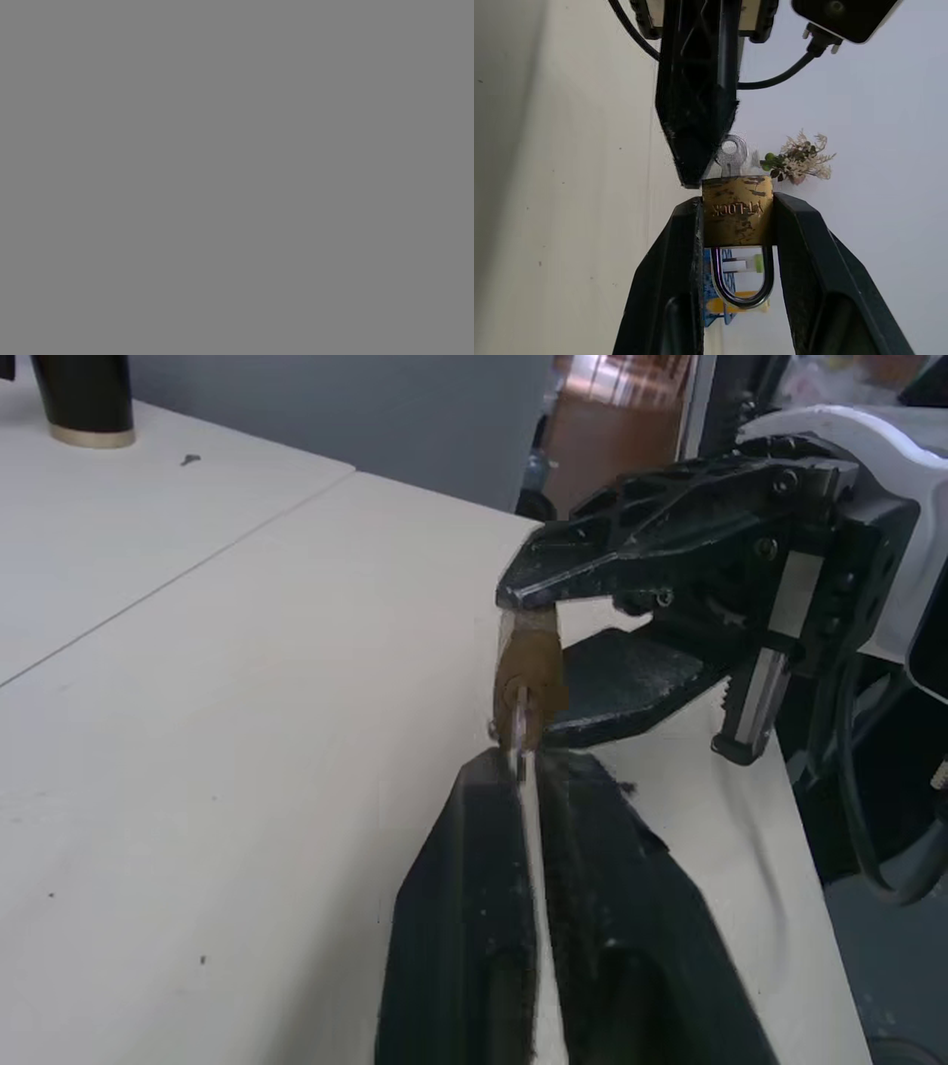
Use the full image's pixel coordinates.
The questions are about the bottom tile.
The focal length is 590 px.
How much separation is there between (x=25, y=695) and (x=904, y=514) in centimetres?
31.8

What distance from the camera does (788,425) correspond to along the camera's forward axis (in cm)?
14.8

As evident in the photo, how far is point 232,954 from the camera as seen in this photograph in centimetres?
18.8

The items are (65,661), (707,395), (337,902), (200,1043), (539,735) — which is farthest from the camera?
(65,661)

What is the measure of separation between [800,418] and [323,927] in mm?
208

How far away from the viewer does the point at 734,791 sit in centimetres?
29.9

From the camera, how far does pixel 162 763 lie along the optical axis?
24.1 centimetres

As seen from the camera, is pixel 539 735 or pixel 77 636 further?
pixel 77 636

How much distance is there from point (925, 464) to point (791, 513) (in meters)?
0.038

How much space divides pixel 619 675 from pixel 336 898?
5.42 inches

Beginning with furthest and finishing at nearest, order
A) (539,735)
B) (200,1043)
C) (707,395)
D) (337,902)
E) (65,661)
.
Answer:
(65,661) > (337,902) > (200,1043) > (707,395) > (539,735)

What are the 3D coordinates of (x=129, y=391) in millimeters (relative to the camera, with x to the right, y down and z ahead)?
(-293, -274, 491)

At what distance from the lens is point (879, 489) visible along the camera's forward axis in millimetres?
132

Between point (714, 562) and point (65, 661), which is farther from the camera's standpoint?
point (65, 661)

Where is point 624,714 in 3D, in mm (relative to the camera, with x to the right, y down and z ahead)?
(30, 1, 118)

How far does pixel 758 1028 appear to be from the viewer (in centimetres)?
5.5

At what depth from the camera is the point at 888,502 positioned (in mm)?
126

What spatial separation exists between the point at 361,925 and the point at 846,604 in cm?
17.5

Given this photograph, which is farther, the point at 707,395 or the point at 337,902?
the point at 337,902

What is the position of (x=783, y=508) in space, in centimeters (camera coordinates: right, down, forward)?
(6.5, -4.4, 12.3)

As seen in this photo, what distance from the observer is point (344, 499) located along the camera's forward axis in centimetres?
51.3

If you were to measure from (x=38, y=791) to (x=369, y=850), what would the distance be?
0.125 metres

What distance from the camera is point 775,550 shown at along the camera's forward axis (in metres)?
0.128
